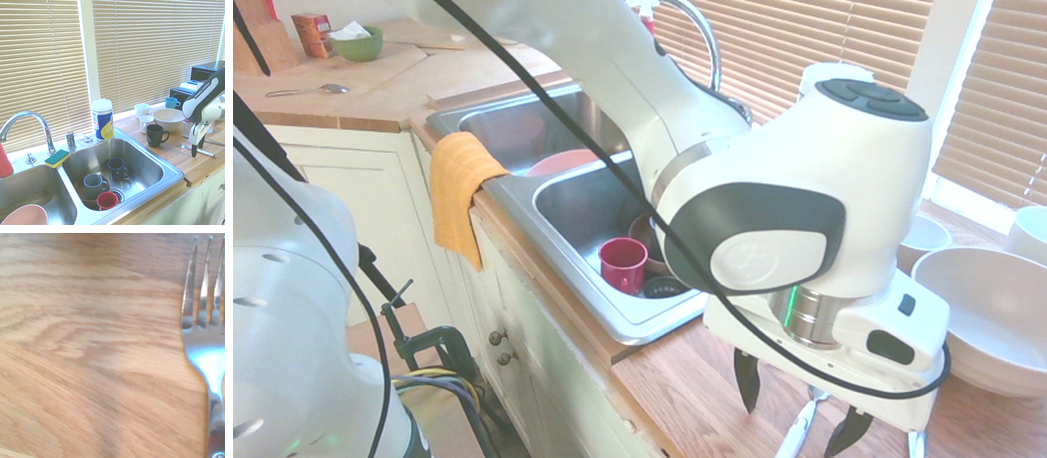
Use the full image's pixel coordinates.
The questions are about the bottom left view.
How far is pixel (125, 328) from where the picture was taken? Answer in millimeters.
About 111 mm.
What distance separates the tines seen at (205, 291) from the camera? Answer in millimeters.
About 109 mm.
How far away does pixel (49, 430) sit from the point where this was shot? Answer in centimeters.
About 11.4 cm.
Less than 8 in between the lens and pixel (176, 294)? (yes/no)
Yes.
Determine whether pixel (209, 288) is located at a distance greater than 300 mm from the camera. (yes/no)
No.
